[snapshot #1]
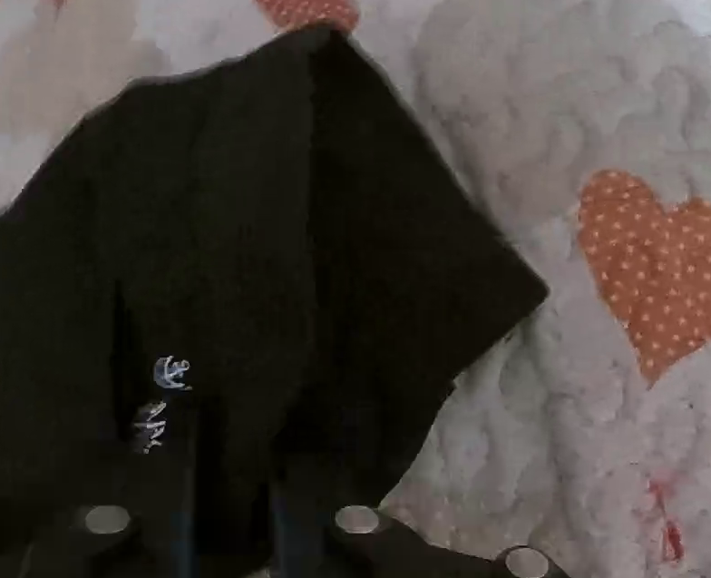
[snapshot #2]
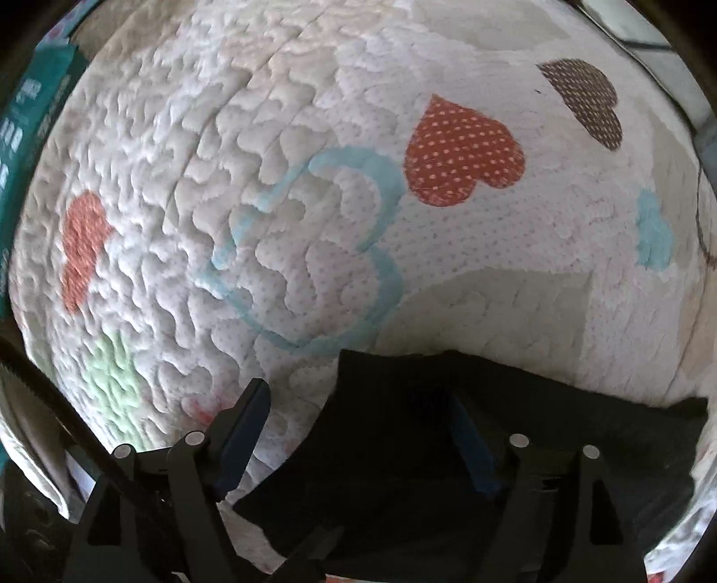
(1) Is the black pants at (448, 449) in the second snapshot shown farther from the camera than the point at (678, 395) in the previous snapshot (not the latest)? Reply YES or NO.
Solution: NO
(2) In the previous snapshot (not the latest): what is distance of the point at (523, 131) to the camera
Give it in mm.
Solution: 171 millimeters
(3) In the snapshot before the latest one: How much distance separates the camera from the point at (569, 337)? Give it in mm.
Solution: 150 millimeters
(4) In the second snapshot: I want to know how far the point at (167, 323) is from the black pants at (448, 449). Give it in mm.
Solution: 156 millimeters
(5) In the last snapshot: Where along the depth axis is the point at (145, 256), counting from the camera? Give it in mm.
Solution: 123 millimeters
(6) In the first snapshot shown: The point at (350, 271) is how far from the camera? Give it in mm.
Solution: 148 millimeters
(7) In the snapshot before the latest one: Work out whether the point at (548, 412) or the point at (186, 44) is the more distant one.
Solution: The point at (186, 44)
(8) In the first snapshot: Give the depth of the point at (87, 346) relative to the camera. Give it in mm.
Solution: 157 millimeters
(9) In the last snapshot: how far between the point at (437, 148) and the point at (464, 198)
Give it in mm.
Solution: 27 millimeters
